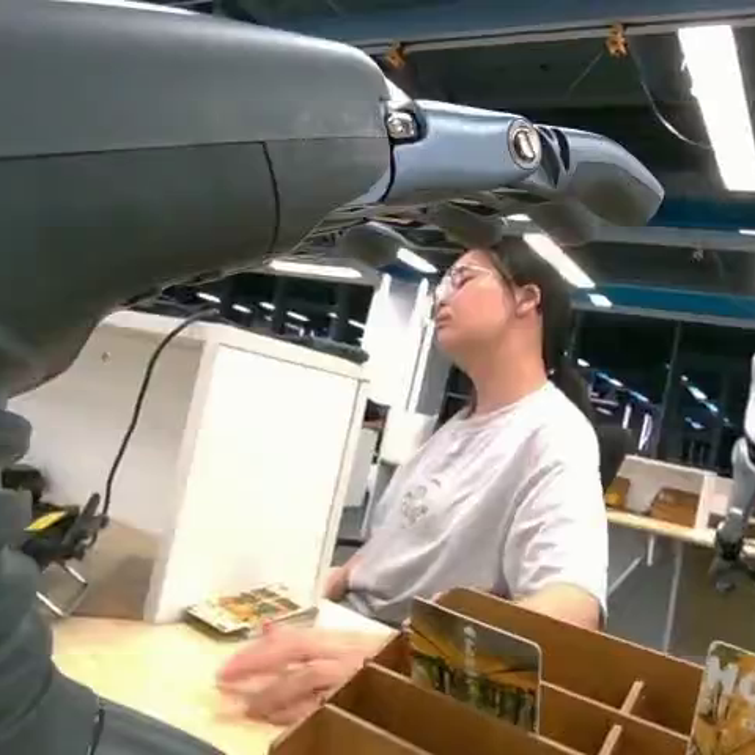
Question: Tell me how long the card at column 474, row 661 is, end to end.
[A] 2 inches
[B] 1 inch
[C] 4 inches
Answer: A

